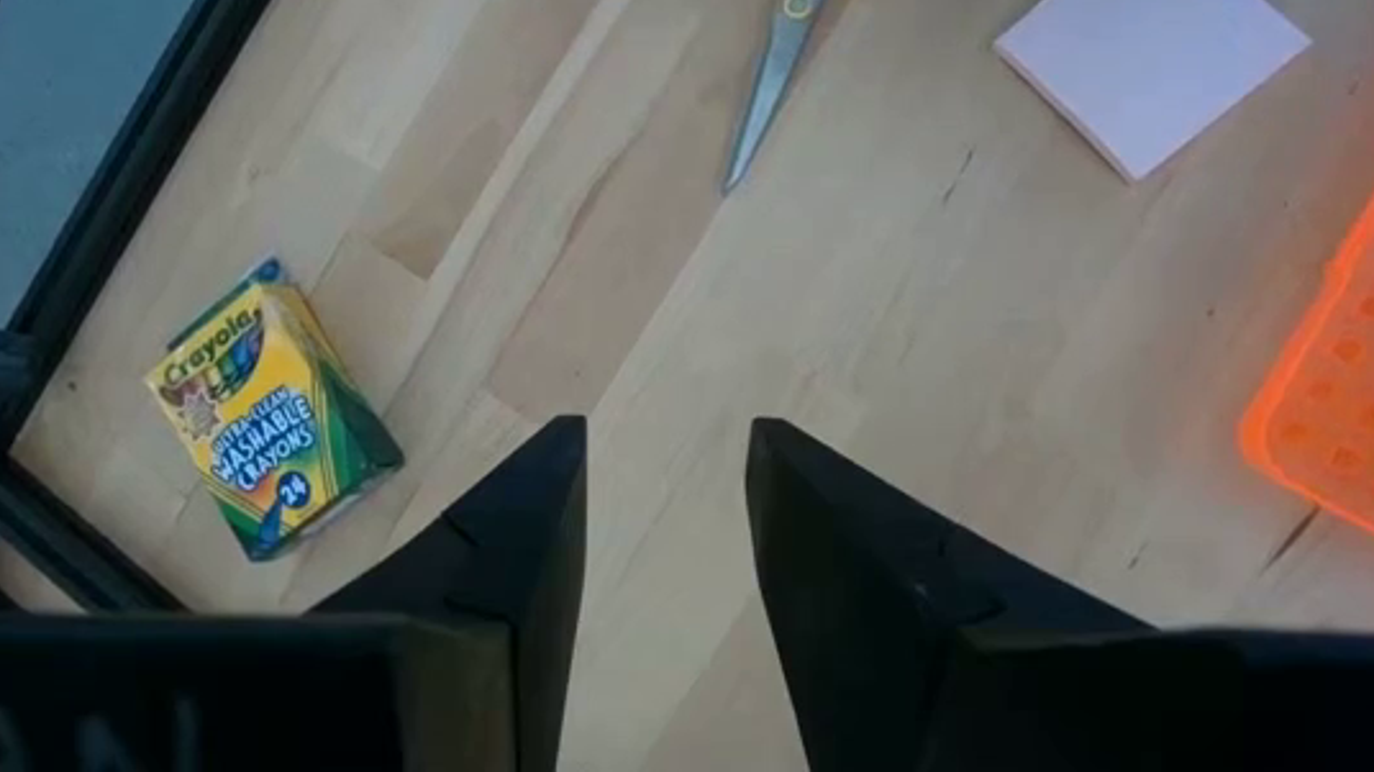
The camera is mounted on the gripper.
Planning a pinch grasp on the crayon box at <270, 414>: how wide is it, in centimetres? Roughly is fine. 7 centimetres
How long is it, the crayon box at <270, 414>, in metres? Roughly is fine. 0.11 metres
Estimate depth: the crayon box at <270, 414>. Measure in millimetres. 349 millimetres
